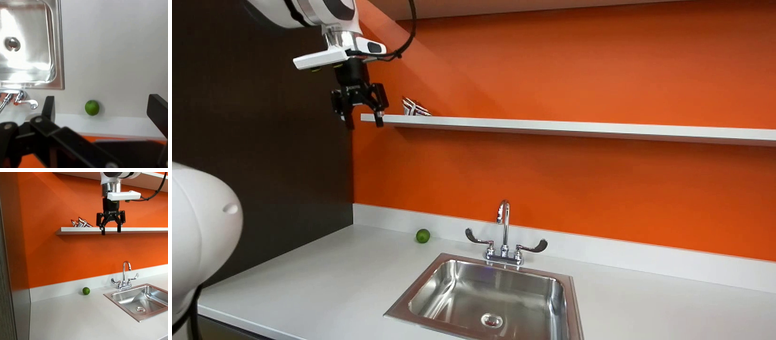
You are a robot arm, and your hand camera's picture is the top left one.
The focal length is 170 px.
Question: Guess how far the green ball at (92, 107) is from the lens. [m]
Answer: 0.716 metres.

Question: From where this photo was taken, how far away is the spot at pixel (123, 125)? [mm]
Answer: 743 millimetres.

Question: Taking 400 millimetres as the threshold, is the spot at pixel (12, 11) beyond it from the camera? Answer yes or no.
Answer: Yes.

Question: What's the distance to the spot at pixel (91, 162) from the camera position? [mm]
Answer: 71 millimetres.

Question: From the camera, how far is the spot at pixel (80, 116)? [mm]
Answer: 771 millimetres.

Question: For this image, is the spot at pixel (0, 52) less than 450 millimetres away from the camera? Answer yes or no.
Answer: No.

